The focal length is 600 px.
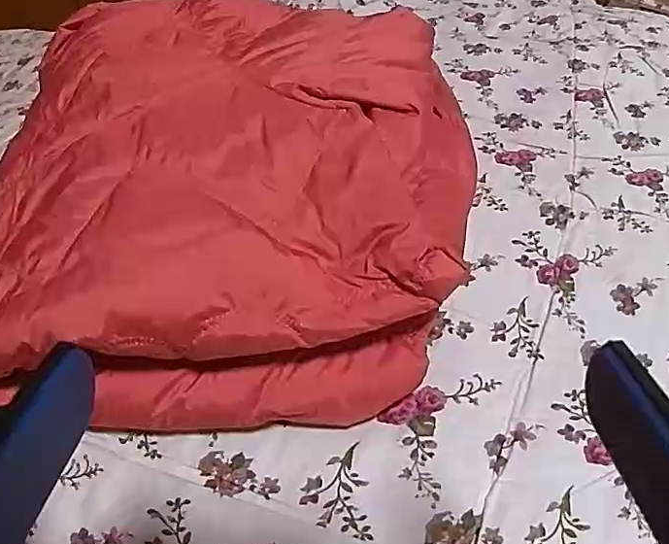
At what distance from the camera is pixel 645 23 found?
651 millimetres

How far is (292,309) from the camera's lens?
238 mm

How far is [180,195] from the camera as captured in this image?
253 mm

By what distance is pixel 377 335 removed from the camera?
0.863ft

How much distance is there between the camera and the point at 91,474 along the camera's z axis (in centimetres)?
25.9

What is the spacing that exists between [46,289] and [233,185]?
94mm

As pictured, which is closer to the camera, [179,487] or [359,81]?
[179,487]

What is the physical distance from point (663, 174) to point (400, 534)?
31.1cm

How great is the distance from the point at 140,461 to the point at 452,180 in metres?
0.20

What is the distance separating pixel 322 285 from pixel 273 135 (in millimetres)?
79

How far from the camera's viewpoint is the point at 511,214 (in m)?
0.37

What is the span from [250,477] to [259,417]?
0.092 ft

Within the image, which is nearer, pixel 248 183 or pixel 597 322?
pixel 248 183

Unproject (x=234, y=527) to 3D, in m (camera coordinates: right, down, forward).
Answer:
(-0.042, 0.111, 0.239)

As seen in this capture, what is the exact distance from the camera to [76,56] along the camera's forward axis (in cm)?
35.1

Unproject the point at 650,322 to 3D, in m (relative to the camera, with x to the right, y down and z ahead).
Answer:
(0.170, 0.032, 0.293)

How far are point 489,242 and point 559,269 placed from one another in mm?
47

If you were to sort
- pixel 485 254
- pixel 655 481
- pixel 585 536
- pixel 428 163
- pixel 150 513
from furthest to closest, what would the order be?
pixel 485 254, pixel 428 163, pixel 150 513, pixel 585 536, pixel 655 481

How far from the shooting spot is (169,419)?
25.8cm

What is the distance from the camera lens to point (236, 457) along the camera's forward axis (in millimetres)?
261

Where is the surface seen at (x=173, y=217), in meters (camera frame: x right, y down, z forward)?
(-0.068, -0.022, 0.245)

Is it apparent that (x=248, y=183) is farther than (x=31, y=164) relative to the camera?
No

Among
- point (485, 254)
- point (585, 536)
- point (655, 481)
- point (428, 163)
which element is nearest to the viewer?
point (655, 481)
